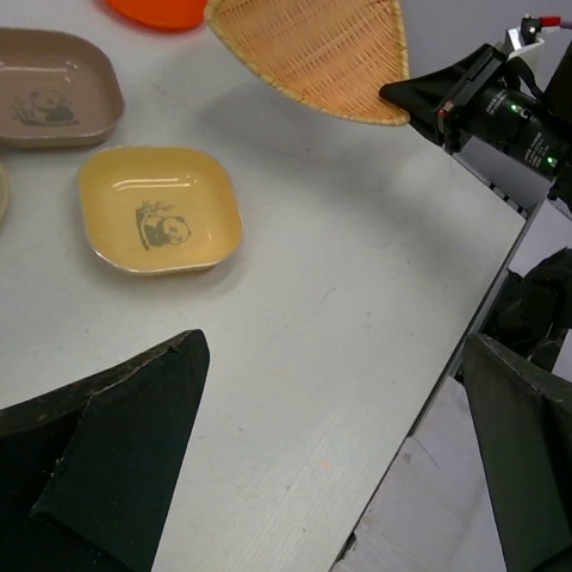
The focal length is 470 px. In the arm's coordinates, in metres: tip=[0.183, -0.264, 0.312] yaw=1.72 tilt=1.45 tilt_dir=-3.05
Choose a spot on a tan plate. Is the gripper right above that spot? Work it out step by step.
Tan plate: at (161, 213)
Spot straight below the gripper: (196, 484)
Error right in the image ≈ -0.079 m
Error up in the image ≈ 0.253 m
Image right, in the arm's axes = (cos(yaw), sin(yaw)) = (cos(1.72), sin(1.72)) = (-0.149, 0.989)
Image up, in the arm's axes = (-sin(yaw), cos(yaw)) = (-0.989, -0.149)
Move = error right * image right + error up * image up = -0.079 * (-0.149, 0.989) + 0.253 * (-0.989, -0.149) = (-0.238, -0.116) m
New position = tip + move = (0.183, -0.264) + (-0.238, -0.116) = (-0.055, -0.380) m
Length of the move = sqrt((-0.238)^2 + (-0.116)^2) = 0.265 m
Lined up (within 0.02 m)? 0.265 >= 0.02, so no
